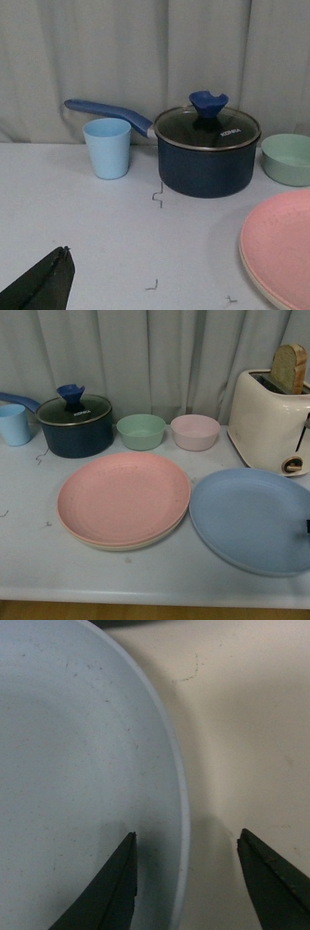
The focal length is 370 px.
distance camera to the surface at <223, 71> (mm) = 618
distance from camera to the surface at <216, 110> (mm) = 560
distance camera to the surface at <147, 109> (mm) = 665
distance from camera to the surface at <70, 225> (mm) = 523
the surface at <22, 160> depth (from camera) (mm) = 682
